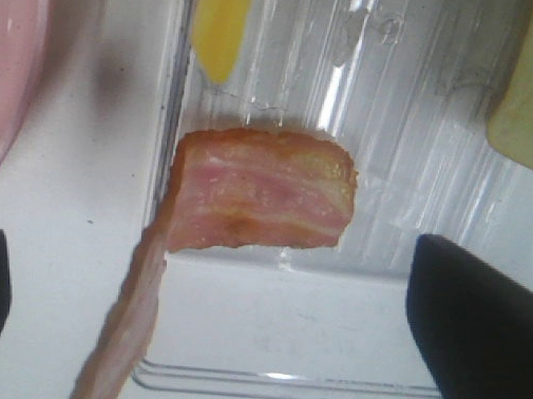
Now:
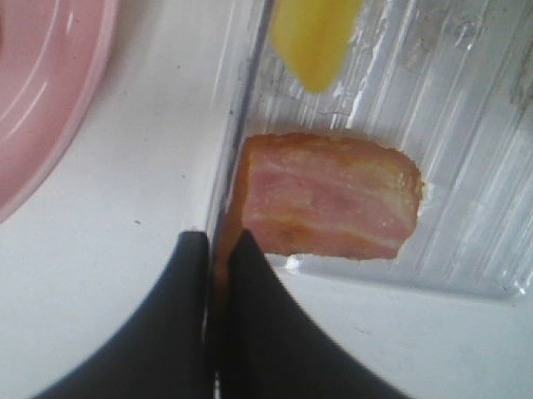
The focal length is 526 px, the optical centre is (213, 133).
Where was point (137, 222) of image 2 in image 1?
[90, 221]
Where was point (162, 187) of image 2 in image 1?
[111, 186]
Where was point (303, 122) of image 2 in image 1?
[243, 118]
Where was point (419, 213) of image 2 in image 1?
[356, 202]
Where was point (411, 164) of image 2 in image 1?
[345, 154]
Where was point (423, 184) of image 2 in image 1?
[357, 173]
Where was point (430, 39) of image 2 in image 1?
[356, 37]
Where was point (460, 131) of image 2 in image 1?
[391, 122]
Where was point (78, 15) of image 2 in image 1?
[18, 21]
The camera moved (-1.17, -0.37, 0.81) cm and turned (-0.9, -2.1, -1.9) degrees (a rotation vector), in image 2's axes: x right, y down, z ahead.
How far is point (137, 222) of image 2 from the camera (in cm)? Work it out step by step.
Match in image 1: (90, 221)
Lens distortion: small
Without the rotation = (90, 221) rotated by (0.9, 2.1, 1.9) degrees = (108, 208)
Shift in x = 108 - 137 = -29 px
Pixels from centre = 108 - 213 = -105 px
Depth = (focal length * move right - pixels from centre * move ahead) / shift = (526 * (-1.17) - (-105) * 0.81) / (-29) = (-615.42 - (-85.05)) / (-29) = -530.37 / (-29) = 18.3 cm
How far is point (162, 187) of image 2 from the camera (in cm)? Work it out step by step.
Match in image 1: (111, 186)
Lens distortion: small
Without the rotation = (111, 186) rotated by (0.9, 2.1, 1.9) degrees = (129, 174)
Shift in x = 129 - 162 = -33 px
Pixels from centre = 129 - 213 = -84 px
Depth = (focal length * move right - pixels from centre * move ahead) / shift = (526 * (-1.17) - (-84) * 0.81) / (-33) = (-615.42 - (-68.04)) / (-33) = -547.38 / (-33) = 16.6 cm
